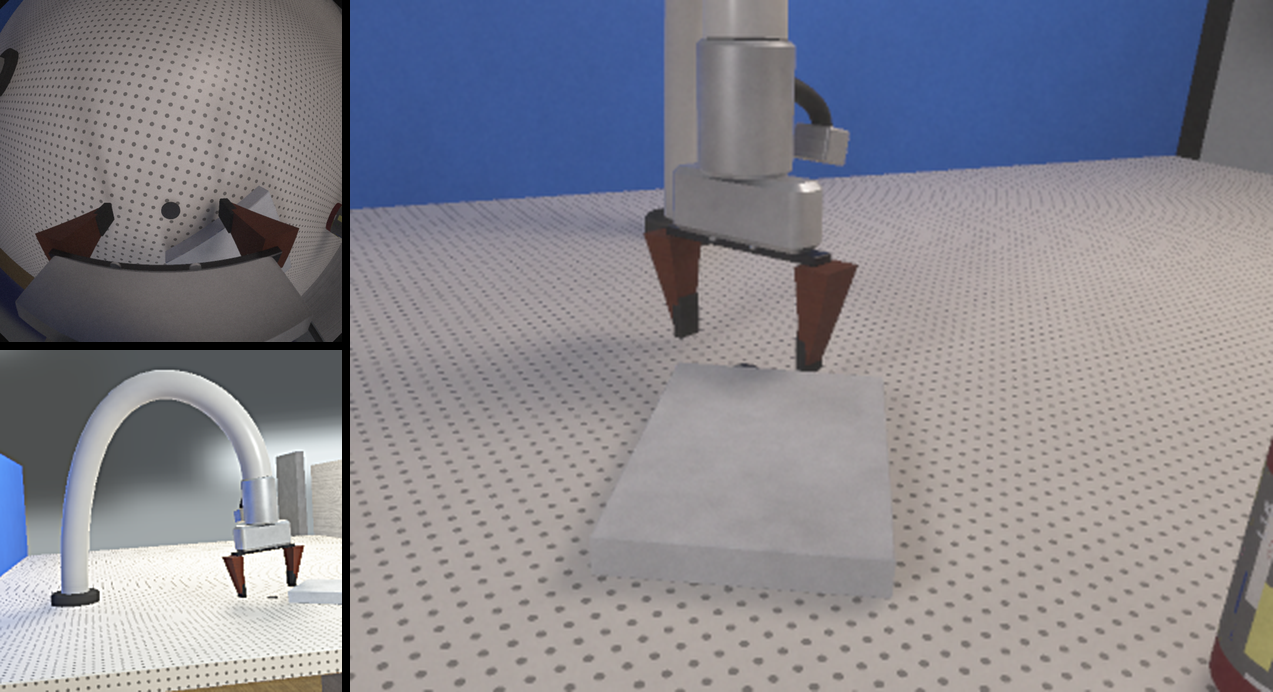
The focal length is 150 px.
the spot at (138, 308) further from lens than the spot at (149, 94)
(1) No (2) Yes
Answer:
1
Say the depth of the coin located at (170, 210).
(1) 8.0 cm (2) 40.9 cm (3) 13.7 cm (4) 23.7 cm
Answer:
3
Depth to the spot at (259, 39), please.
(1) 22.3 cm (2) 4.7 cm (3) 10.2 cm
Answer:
3
